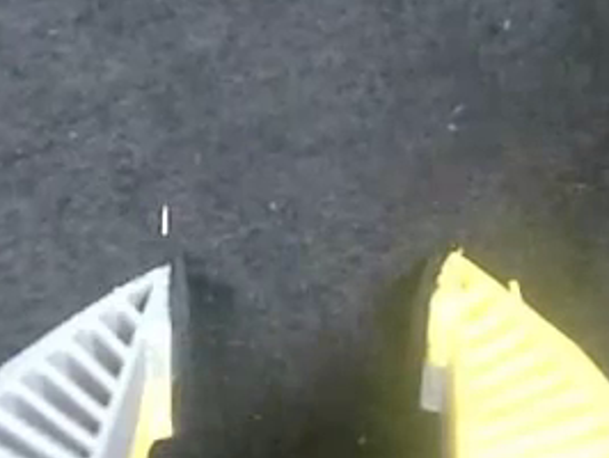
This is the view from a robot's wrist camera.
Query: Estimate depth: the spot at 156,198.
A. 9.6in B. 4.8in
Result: B
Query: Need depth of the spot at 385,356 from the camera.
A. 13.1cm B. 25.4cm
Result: A
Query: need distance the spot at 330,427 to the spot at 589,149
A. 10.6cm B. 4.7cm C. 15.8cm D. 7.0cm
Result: B
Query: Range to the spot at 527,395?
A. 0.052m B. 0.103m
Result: B
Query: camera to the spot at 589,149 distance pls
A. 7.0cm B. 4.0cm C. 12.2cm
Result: C
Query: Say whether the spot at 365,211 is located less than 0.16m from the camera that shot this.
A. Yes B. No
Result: A
